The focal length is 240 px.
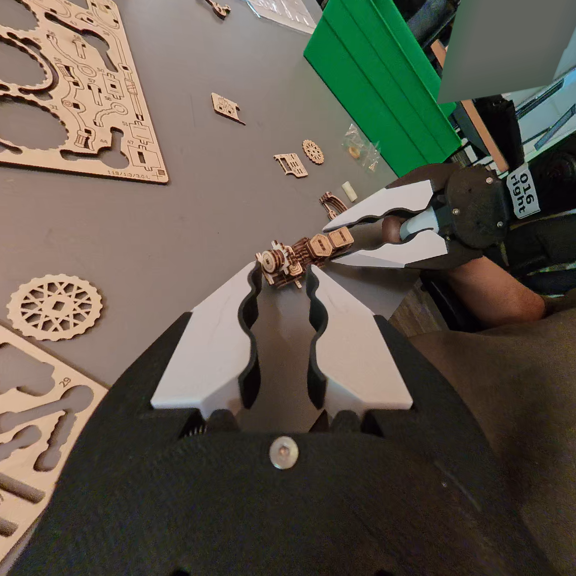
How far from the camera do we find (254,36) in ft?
1.019

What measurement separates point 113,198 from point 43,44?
105mm

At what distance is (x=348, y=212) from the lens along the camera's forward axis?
0.213 m

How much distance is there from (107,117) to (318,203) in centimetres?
19.2

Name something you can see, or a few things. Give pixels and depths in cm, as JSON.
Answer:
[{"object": "grey table", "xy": [186, 233], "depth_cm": 16.8}, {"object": "large gear", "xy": [54, 307], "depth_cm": 11.6}, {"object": "green bin", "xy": [380, 78], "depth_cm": 36.0}, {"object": "plastic bag", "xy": [360, 149], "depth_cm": 37.5}, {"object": "small wooden model", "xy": [317, 246], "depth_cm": 17.7}]

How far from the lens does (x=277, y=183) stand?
0.244 meters

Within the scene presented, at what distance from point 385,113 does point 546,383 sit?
1.348 feet

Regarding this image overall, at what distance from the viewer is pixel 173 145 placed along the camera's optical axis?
185mm

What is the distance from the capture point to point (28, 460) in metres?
0.095

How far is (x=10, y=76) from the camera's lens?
0.446 ft

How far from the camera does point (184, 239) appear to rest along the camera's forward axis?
16.6cm

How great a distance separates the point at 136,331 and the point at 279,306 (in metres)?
0.099

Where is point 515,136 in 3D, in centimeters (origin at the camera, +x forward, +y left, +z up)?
(118.5, -111.6, 74.2)

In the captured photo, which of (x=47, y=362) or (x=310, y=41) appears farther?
(x=310, y=41)

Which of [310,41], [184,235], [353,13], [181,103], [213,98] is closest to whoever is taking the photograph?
[184,235]

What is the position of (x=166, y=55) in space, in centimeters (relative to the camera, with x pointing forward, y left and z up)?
(21.1, 10.6, 20.2)

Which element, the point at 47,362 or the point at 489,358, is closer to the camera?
the point at 47,362

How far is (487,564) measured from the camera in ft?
0.123
